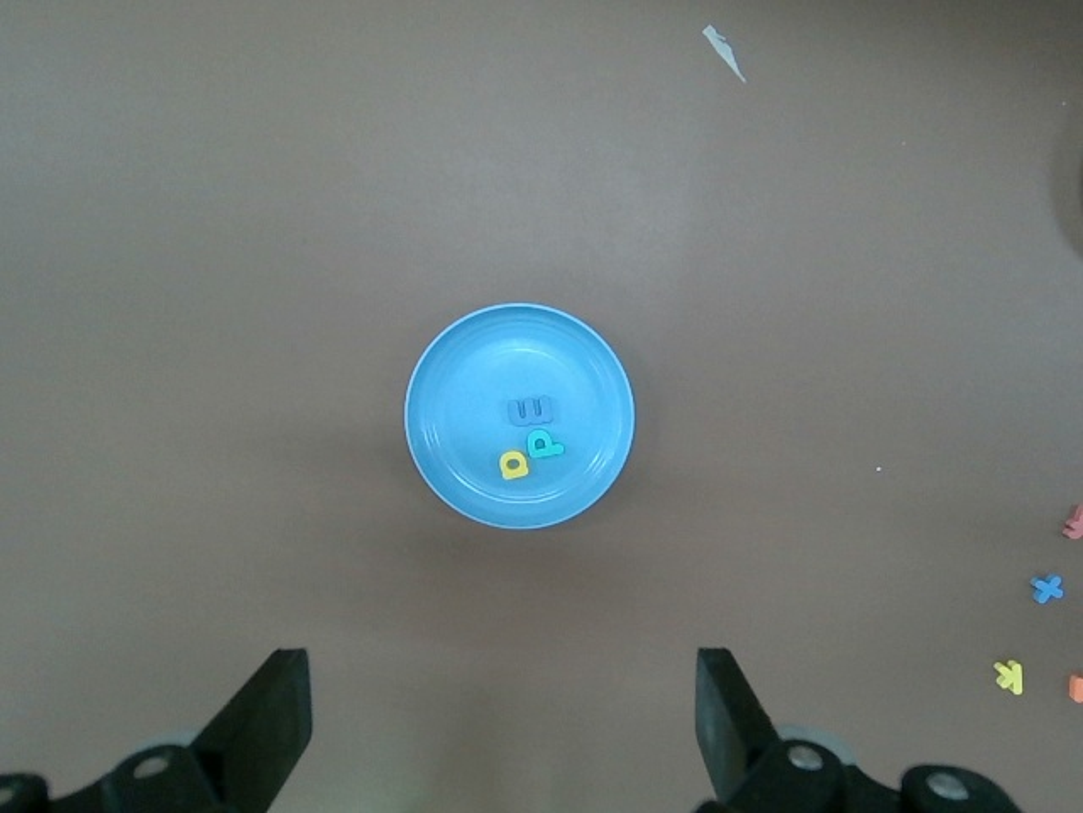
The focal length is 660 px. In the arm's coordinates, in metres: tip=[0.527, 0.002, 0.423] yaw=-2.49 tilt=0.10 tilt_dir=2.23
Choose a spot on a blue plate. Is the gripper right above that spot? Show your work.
Blue plate: pixel (520, 407)
Going straight down, the gripper lands at: (534, 392)
Error right in the image ≈ -0.014 m
Error up in the image ≈ -0.013 m
Image right, in the arm's axes = (cos(yaw), sin(yaw)) = (cos(-2.49), sin(-2.49)) = (-0.795, -0.606)
Image up, in the arm's axes = (-sin(yaw), cos(yaw)) = (0.606, -0.795)
Move = error right · image right + error up · image up = -0.014 · (-0.795, -0.606) + (-0.013) · (0.606, -0.795) = (0.003, 0.019) m
Goal = tip + move = (0.527, 0.002) + (0.003, 0.019) = (0.530, 0.021) m
Distance to move = √(0.003² + 0.019²) = 0.019 m
Lined up (within 0.02 m)? 0.019 < 0.02, so yes
